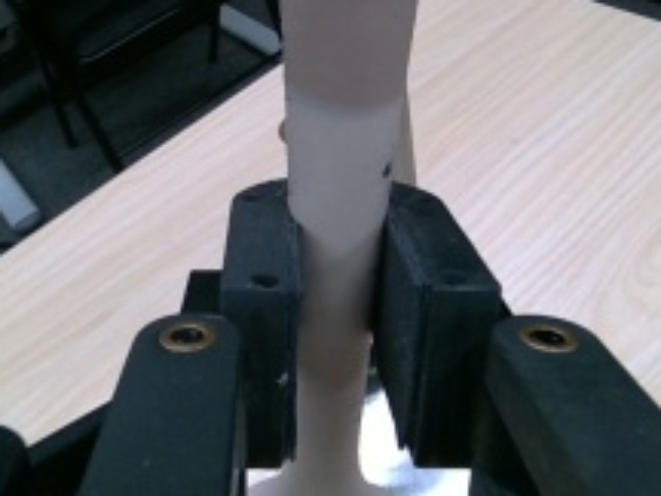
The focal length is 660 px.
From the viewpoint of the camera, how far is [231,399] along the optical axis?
0.065 m

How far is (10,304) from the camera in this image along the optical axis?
441 millimetres

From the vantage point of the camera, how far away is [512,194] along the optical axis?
0.435m

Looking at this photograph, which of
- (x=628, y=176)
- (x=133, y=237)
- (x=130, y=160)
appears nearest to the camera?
(x=628, y=176)

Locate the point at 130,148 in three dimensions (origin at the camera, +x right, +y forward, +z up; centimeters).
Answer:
(-47.0, 151.6, 23.2)

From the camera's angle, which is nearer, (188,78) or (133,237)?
(133,237)

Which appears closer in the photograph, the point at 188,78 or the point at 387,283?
the point at 387,283

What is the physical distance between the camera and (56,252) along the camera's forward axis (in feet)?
1.527

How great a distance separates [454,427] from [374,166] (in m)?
0.035

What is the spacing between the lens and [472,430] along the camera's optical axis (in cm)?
8.6

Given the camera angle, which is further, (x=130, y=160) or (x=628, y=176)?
(x=130, y=160)

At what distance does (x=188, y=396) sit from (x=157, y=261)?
395 mm

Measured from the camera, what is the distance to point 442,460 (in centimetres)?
8.8

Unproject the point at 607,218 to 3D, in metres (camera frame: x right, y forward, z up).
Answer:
(0.166, 0.410, 0.018)

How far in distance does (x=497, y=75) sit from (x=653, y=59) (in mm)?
111

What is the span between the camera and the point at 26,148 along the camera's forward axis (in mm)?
1571

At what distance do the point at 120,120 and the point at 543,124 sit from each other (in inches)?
51.67

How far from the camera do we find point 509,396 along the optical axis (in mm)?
73

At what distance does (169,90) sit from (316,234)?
1642 millimetres

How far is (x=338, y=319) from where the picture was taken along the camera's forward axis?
0.101 meters

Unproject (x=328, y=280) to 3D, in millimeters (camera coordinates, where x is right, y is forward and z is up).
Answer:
(0, 98, -5)

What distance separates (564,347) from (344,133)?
36mm

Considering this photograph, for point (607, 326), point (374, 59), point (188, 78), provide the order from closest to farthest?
point (374, 59) → point (607, 326) → point (188, 78)
